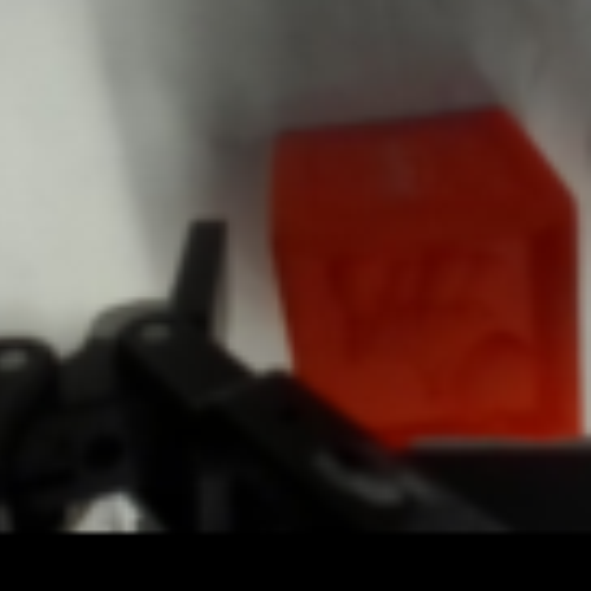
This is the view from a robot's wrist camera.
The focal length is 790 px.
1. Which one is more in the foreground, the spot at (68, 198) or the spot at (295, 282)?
The spot at (295, 282).
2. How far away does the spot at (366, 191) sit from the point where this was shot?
154mm.
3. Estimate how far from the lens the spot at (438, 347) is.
155mm.
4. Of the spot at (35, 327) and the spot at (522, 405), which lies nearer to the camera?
The spot at (522, 405).
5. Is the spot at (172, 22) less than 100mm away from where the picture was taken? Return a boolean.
False
